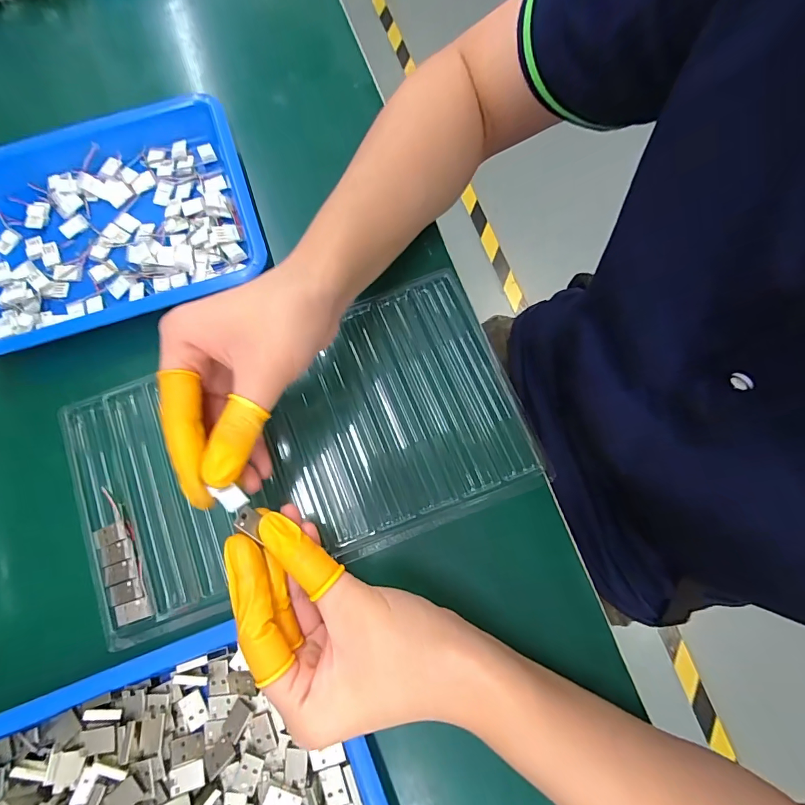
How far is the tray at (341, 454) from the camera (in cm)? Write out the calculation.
Edges: (84, 532), (506, 380)
True size ≈ 29.9 cm
Apparent size = √((506 − 84)² + (532 − 380)²) = 449 px
Focal length ≈ 400 px
Depth = focal length × true size ÷ apparent size = 400 × 29.9 ÷ 449 = 26.6 cm
